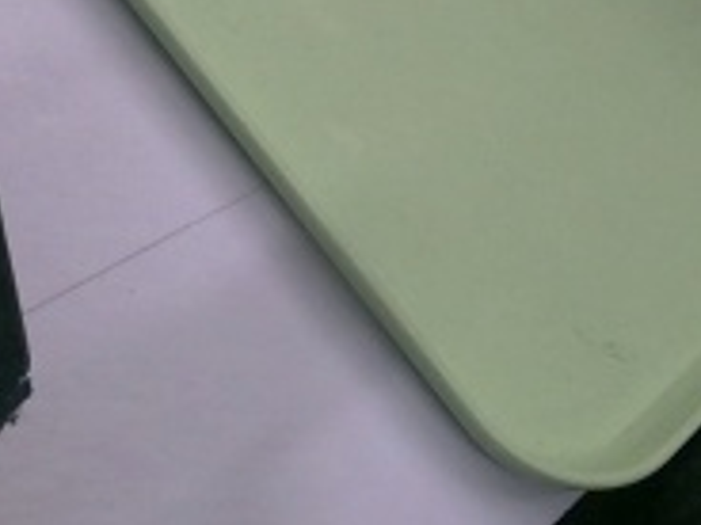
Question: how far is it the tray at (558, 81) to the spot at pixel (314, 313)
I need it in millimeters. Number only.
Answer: 113

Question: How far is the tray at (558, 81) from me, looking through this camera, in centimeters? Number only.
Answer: 25.2

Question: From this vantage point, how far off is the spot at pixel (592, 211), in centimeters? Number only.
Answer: 23.2

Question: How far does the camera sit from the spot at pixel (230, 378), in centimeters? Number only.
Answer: 18.2

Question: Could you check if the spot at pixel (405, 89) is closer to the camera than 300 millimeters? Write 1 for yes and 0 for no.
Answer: 1

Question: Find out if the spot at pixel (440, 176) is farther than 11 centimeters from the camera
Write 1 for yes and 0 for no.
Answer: 1

